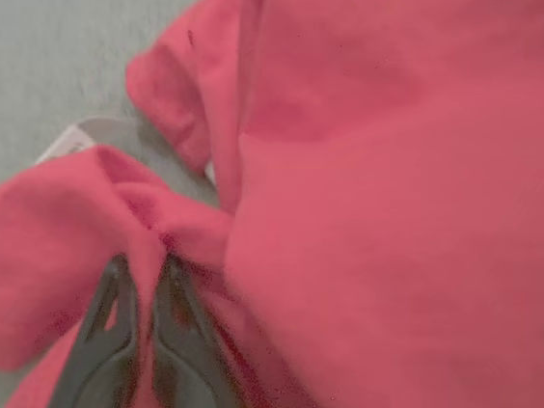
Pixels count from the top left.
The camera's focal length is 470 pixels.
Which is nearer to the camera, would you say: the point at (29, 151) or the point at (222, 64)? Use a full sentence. Weighing the point at (29, 151) against the point at (222, 64) for camera distance, the nearer is the point at (222, 64).
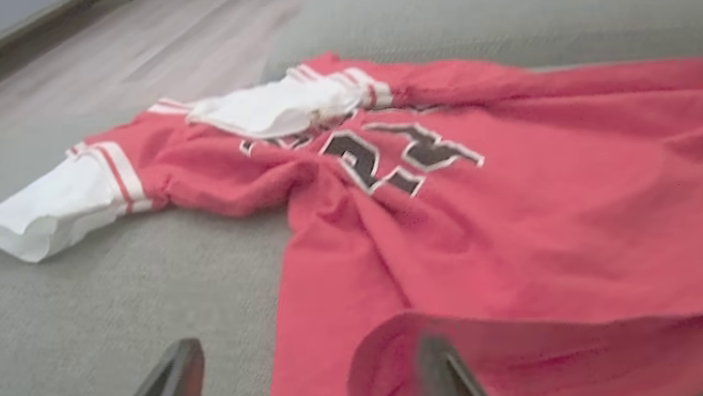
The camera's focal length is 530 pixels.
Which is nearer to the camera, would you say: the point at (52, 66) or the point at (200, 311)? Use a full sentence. Weighing the point at (52, 66) against the point at (200, 311) for camera distance, the nearer is the point at (200, 311).
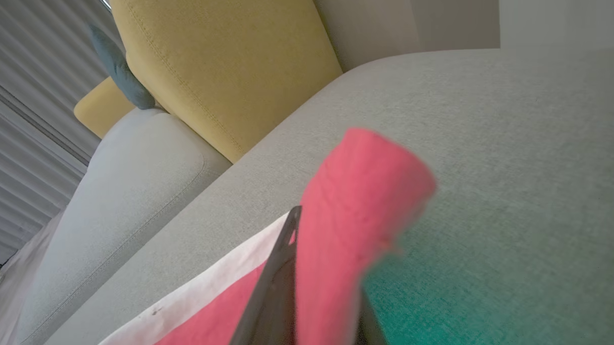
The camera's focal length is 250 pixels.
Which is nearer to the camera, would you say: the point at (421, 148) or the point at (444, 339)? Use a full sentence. Weighing the point at (421, 148) against the point at (444, 339) for camera distance, the nearer is the point at (444, 339).
